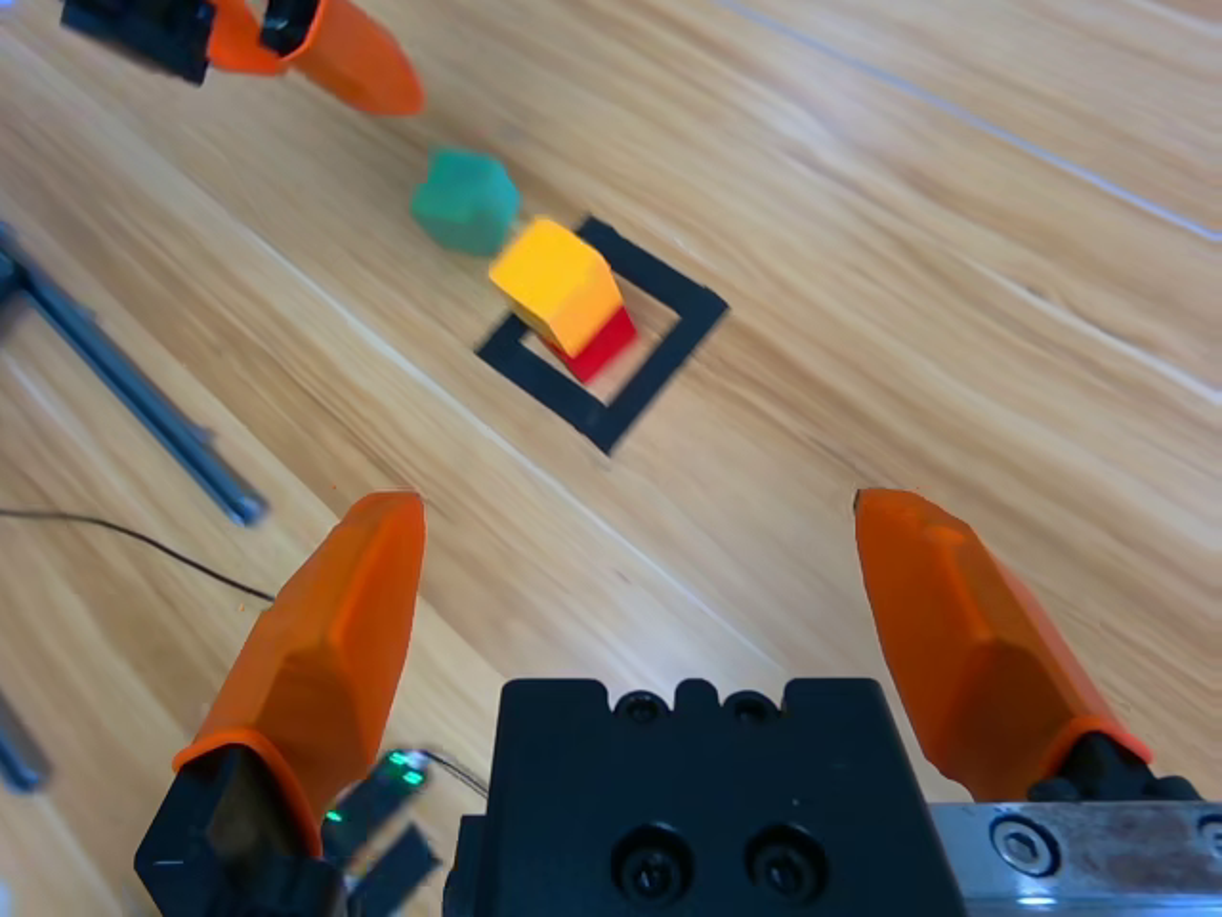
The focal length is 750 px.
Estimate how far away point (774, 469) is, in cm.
36.7
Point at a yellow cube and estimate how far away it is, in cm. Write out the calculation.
Position in the image: (558, 281)
Endpoints: (514, 243), (604, 326)
Size in the image = √((604 − 514)² + (326 − 243)²) = 122 px
Real size ≈ 5.6 cm
Distance from the camera = focal length × real size ÷ size in the image = 750 × 5.6 ÷ 122 = 34.4 cm
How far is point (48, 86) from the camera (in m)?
0.550
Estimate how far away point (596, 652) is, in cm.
36.5
